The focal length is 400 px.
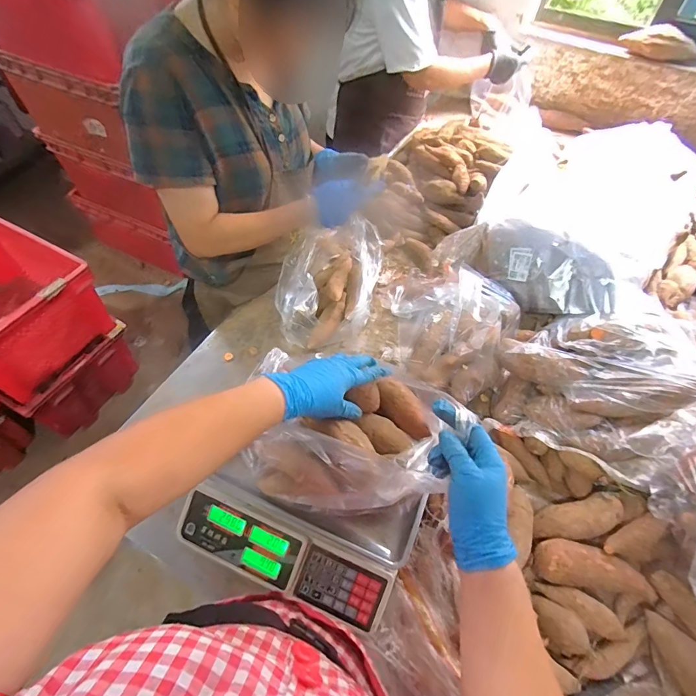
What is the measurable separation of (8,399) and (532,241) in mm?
1610

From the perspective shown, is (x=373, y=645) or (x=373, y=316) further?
(x=373, y=316)

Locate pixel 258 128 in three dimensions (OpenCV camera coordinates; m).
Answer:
(-0.162, -0.398, 0.726)

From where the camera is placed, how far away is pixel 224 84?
2.180ft

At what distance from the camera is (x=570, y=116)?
1591 mm

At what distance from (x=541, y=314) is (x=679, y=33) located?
119.4 cm

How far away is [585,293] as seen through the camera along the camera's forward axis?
2.726 feet

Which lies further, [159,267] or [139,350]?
[159,267]

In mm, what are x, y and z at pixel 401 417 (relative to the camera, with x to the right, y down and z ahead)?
(82, 106, 618)

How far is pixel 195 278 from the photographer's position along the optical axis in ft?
2.94

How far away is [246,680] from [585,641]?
0.55 metres

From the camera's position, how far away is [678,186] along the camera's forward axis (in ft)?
3.25

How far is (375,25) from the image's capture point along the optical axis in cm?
109.1

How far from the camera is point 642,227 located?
2.984 ft

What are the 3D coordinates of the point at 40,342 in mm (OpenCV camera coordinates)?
(-974, -18, 1269)

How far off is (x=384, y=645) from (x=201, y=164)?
31.40 inches

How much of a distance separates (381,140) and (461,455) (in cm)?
119.8

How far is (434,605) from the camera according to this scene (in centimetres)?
58.9

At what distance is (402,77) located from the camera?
3.787 ft

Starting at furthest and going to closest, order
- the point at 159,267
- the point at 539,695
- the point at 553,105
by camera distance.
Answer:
the point at 159,267, the point at 553,105, the point at 539,695

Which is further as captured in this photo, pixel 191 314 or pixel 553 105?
pixel 553 105

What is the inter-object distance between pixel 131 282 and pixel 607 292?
7.276 feet

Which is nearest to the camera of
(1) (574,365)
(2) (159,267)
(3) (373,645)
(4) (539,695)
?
(4) (539,695)
